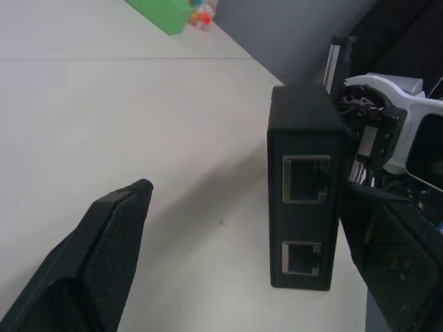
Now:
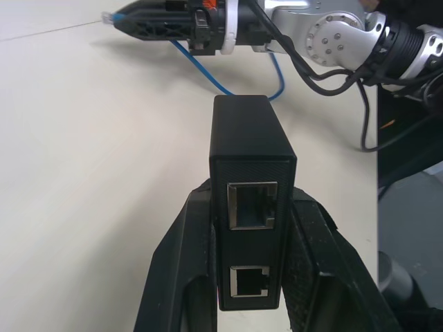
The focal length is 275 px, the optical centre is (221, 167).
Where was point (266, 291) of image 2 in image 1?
on the gripper
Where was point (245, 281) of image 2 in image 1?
on the gripper
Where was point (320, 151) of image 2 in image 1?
hidden
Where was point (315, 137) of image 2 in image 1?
hidden
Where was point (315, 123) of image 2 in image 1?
hidden
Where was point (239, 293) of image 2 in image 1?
on the gripper
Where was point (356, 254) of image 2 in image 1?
on the gripper
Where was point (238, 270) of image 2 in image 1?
on the gripper
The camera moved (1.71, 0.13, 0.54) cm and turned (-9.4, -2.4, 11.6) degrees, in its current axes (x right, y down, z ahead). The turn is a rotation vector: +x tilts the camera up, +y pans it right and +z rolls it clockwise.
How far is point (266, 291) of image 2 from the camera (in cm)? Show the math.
In image 1: it moves with the camera, so can't triangulate
Depth by eye ≈ 8.4 cm
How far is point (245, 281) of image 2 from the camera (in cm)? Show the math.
In image 1: it moves with the camera, so can't triangulate
Depth by eye ≈ 8.2 cm
